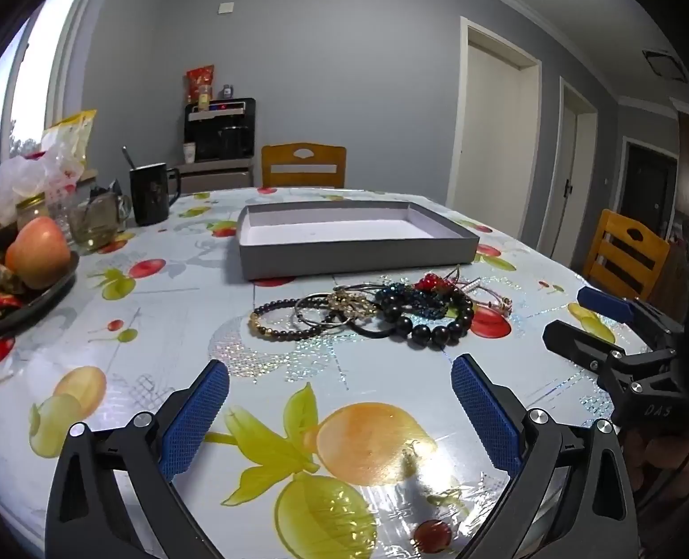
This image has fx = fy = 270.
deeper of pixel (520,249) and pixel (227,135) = pixel (227,135)
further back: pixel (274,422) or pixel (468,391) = pixel (274,422)
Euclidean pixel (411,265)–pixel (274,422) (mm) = 235
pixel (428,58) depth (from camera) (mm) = 1269
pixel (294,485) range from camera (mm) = 95
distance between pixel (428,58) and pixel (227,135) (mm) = 1325
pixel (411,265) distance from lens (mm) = 311
